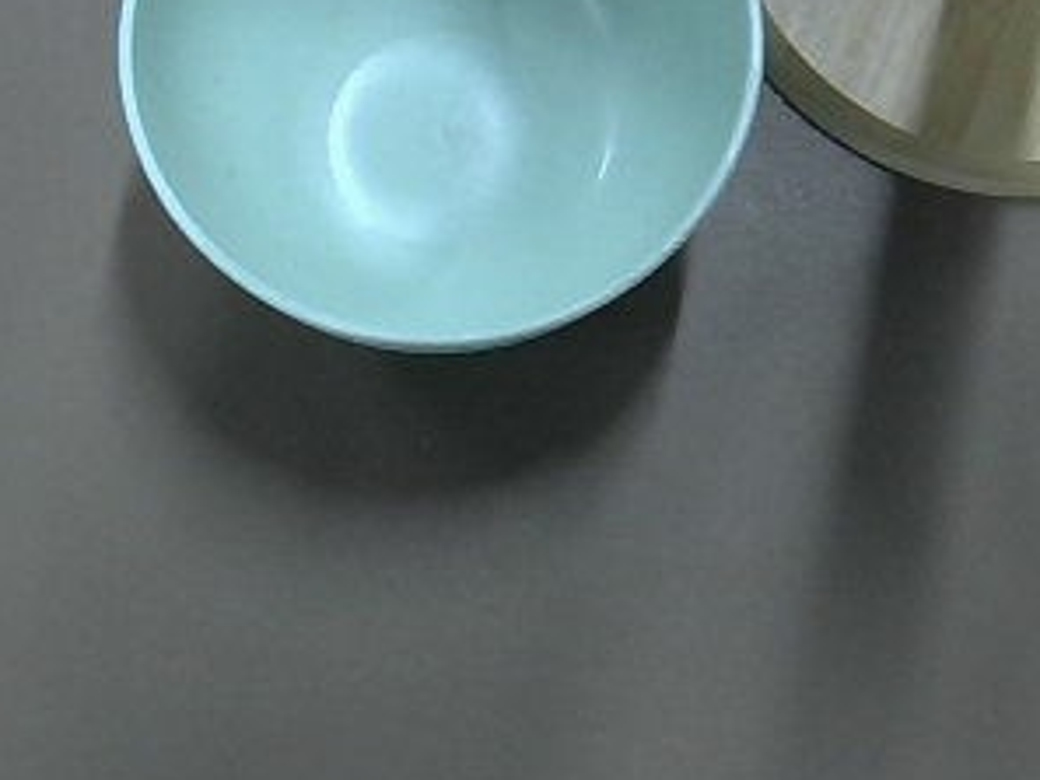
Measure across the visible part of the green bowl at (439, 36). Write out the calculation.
Actual size ≈ 13.3 cm
Edge pixels: (120, 48), (761, 48)
Apparent size = 761 − 120 = 641 px
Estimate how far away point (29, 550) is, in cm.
37.7
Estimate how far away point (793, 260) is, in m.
0.380
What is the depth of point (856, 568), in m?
0.366
